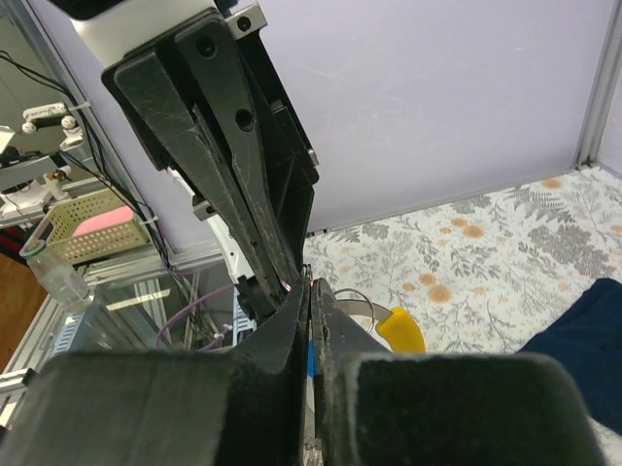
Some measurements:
Q1. Can you tell me whether pixel (108, 176) or pixel (27, 310) is closer to the camera?
A1. pixel (108, 176)

Q2. Can you tell me whether pixel (543, 274) or pixel (224, 135) is closer to the camera?
A2. pixel (224, 135)

Q3. Quick check: how far is pixel (108, 176) from pixel (534, 166), in meters? Number only.
A3. 0.95

Q4. For this image, determine the depth of pixel (534, 166). [meters] Number only.
A4. 0.91

Q5. Pixel (130, 262) — depth, in meters? Number only.
A5. 0.92

